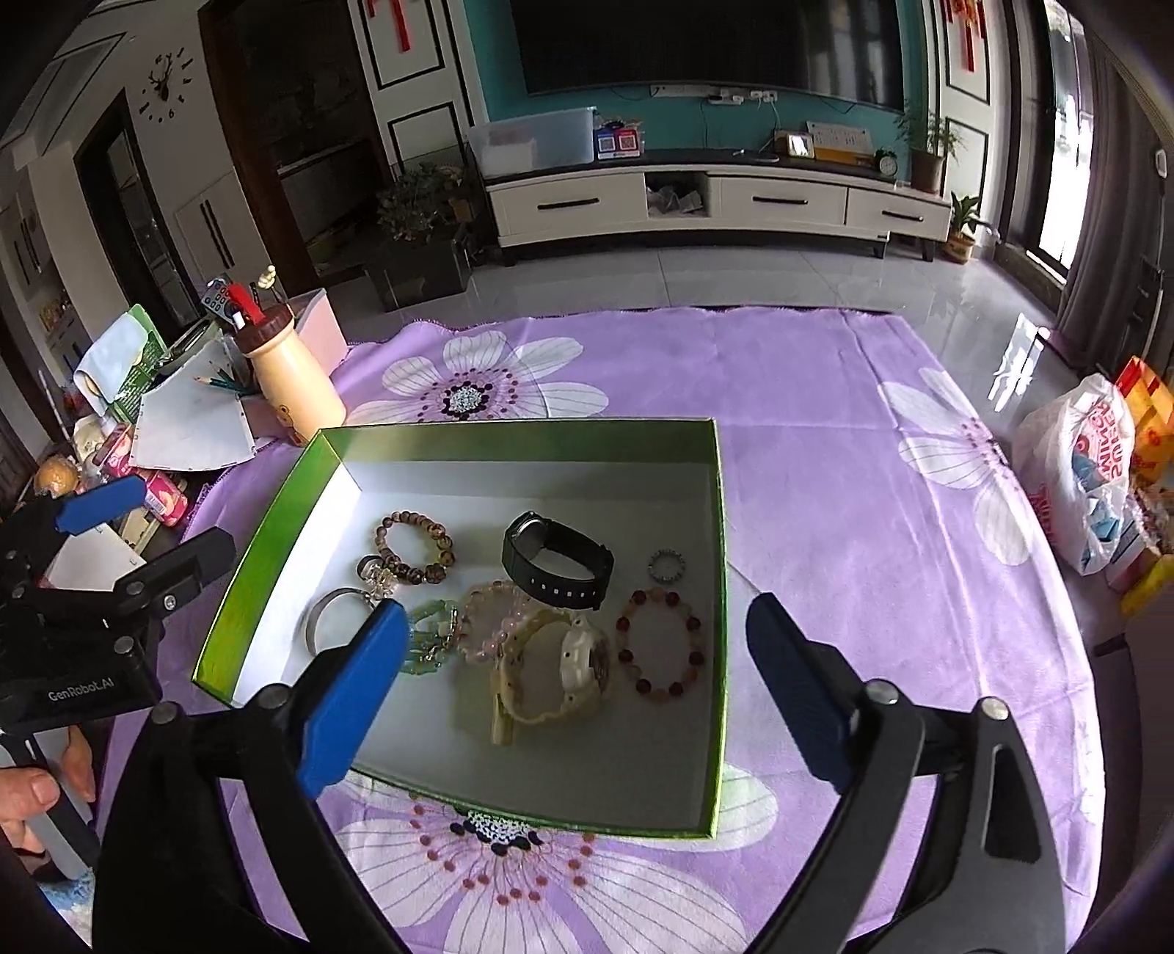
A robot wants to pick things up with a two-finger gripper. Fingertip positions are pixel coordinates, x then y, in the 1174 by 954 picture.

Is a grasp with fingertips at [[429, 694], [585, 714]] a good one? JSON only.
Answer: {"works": false, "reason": "finger_hits_object"}

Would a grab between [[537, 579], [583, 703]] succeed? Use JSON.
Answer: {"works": false, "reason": "too_narrow"}

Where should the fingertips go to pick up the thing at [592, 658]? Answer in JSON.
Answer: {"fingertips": [[492, 621], [630, 652]]}

